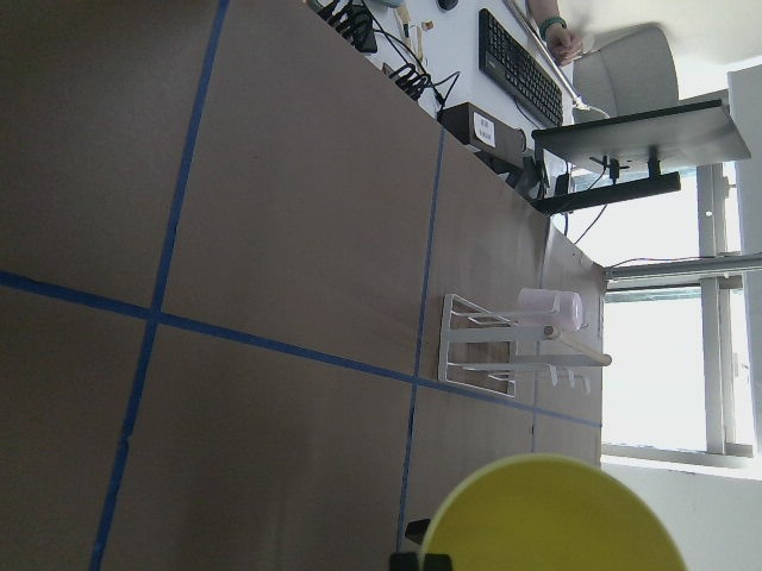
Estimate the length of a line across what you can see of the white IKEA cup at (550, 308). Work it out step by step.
Real size ≈ 9.4 cm
Edge pixels: (519, 306), (583, 312)
Size in the image = √((583 − 519)² + (312 − 306)²) = 64 px
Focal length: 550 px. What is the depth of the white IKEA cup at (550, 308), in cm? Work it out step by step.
Distance = focal length × real size ÷ size in the image = 550 × 9.4 ÷ 64 = 80.8 cm
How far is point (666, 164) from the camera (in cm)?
121.5
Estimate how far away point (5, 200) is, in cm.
39.4
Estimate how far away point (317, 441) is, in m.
0.614
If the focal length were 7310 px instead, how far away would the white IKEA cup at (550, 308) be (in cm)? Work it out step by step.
Distance = focal length × real size ÷ size in the image = 7310 × 9.4 ÷ 64 = 1073.7 cm
